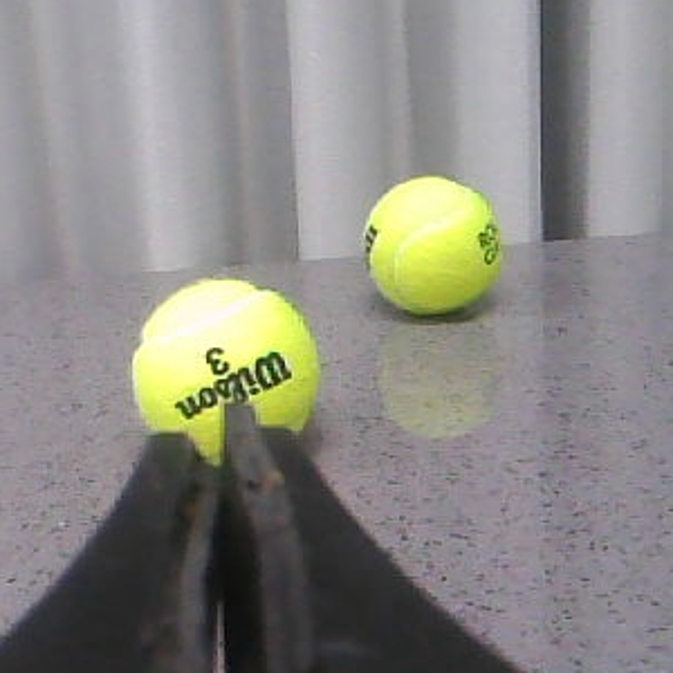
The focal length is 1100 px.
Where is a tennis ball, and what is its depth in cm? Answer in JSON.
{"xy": [225, 339], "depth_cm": 37.4}
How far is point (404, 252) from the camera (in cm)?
51.9
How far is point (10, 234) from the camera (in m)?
0.69
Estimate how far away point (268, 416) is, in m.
0.38
